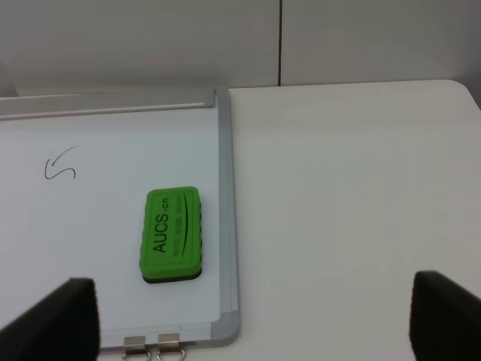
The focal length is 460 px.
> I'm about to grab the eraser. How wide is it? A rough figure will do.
about 6 cm
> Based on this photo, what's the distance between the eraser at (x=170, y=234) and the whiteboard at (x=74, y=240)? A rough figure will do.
about 11 cm
